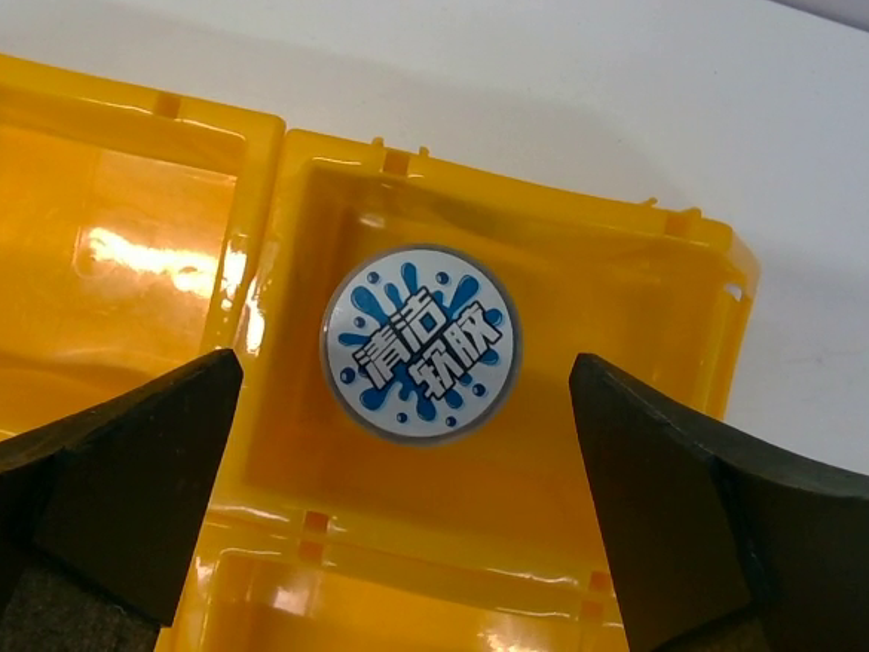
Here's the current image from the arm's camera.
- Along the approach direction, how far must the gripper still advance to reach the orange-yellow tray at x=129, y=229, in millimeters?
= 97
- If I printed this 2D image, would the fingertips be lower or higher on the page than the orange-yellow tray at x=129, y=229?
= lower
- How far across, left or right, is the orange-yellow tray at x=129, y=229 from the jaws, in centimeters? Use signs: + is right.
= -12.0
